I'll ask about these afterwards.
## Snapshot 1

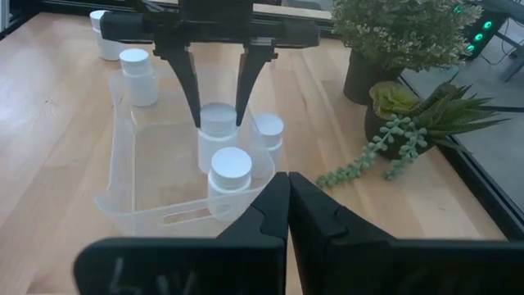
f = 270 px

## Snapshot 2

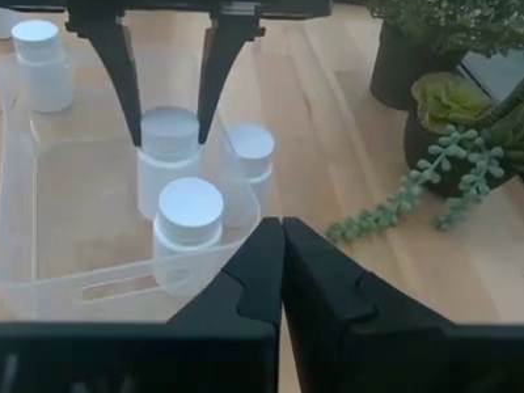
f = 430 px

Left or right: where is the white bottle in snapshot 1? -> left
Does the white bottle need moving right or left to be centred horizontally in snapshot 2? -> right
